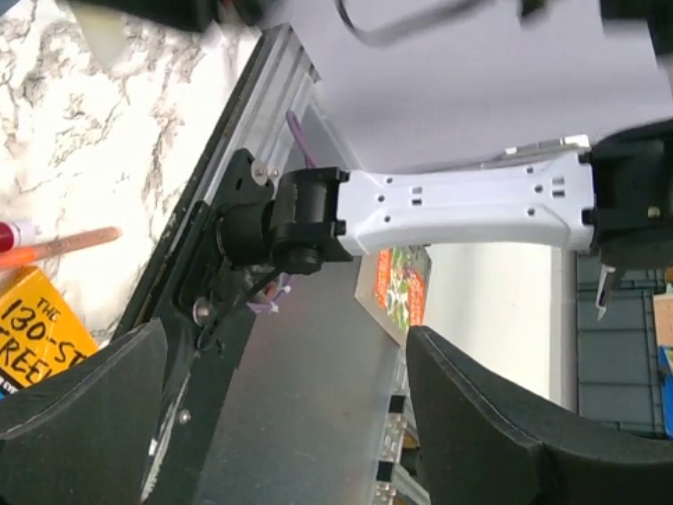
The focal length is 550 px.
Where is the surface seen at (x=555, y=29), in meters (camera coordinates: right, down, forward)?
(0.246, -0.250, 0.629)

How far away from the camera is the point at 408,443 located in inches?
36.58

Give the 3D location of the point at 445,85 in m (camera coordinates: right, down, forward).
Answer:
(0.142, -0.217, 0.724)

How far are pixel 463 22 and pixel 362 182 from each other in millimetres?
308

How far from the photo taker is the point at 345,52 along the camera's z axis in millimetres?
713

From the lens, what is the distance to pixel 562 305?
8.099 ft

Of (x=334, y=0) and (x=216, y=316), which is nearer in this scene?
(x=216, y=316)

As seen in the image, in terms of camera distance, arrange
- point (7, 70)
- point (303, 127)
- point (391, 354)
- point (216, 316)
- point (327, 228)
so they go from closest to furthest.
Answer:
point (7, 70) < point (327, 228) < point (216, 316) < point (303, 127) < point (391, 354)

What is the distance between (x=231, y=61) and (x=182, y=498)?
0.45 metres

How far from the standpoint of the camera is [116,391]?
0.11 meters

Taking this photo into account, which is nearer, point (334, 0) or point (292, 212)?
point (292, 212)

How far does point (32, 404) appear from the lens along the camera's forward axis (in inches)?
3.41

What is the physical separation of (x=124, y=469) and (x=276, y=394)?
51.5 cm

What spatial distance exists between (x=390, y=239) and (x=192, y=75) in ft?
0.87

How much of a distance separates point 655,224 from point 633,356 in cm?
217.1

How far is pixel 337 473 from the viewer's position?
2.372ft

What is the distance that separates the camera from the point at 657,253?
0.37 m

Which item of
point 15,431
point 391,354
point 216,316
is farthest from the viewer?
point 391,354

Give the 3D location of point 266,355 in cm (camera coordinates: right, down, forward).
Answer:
(-7.9, 11.5, 60.3)

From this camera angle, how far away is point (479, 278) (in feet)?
8.68

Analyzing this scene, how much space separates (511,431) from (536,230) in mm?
345

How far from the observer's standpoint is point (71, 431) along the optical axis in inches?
3.45

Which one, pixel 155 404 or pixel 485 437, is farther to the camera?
pixel 155 404
